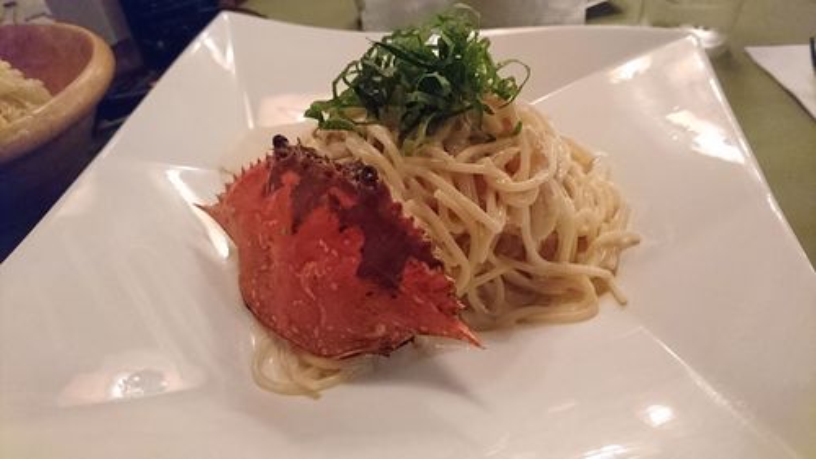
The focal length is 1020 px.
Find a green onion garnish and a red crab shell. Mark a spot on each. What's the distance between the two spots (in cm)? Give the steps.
Green onion garnish: at (420, 80), depth: about 45.8 cm
Red crab shell: at (333, 257), depth: about 39.8 cm
Offset in the image plane: about 8.4 cm
Depth offset = 45.8 - 39.8 = 6.0 cm
Straight-line distance = sqrt(offset in the image plane^2 + depth offset^2) = sqrt(8.4^2 + 6.0^2) = 10.3 cm
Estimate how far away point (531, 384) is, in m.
0.419
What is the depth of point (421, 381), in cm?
42.7
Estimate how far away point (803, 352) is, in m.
0.379
